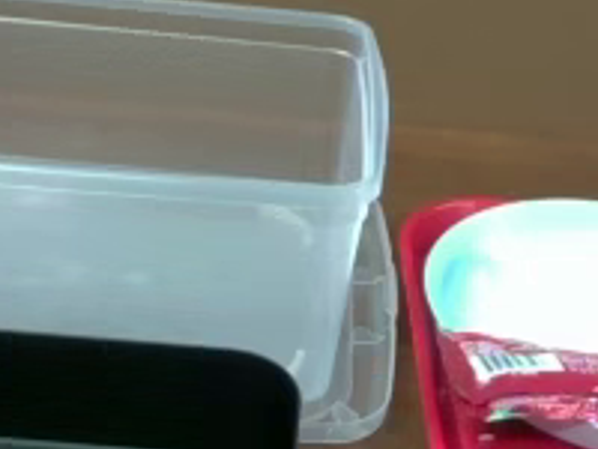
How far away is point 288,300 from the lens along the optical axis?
337 millimetres

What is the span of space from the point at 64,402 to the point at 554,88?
15.19 inches

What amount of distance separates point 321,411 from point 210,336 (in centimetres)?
5.5

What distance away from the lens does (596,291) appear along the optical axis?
1.484 feet

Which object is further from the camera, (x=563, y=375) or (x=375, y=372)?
(x=375, y=372)

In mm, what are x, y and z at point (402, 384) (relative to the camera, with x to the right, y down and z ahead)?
(42, 65, 391)

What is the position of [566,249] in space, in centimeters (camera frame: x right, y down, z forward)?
(13.3, 1.3, 47.2)

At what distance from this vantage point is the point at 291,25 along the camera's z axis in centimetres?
45.6

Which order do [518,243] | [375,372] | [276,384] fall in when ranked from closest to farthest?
1. [276,384]
2. [375,372]
3. [518,243]

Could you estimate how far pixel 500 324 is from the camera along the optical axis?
426mm

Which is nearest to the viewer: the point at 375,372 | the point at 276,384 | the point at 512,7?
the point at 276,384

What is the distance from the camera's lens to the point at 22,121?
49.0 centimetres

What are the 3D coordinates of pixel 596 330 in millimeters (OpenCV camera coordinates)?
(134, 48, 426)

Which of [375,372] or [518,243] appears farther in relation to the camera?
[518,243]

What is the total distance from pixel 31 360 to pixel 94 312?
0.085ft

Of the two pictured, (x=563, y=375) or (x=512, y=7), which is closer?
(x=563, y=375)

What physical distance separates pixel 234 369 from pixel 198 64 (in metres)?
0.19

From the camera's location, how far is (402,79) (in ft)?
1.99

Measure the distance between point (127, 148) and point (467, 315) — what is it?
0.19 metres

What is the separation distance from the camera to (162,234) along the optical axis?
12.55 inches

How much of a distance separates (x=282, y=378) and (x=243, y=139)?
7.35 inches

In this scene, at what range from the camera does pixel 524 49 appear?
594mm

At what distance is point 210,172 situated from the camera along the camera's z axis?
49.8 cm
